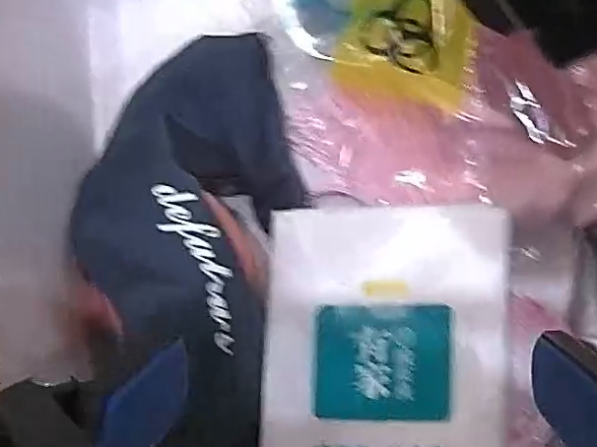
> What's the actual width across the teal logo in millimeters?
Edge to edge, the teal logo spans 37 mm.
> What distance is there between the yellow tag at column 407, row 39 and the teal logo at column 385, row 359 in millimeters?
distance from the yellow tag at column 407, row 39 to the teal logo at column 385, row 359 is roughly 105 mm
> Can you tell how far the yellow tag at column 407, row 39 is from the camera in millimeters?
The z-distance from the camera to the yellow tag at column 407, row 39 is 240 mm.
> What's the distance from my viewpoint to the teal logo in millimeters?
The teal logo appears at a camera distance of 195 mm.
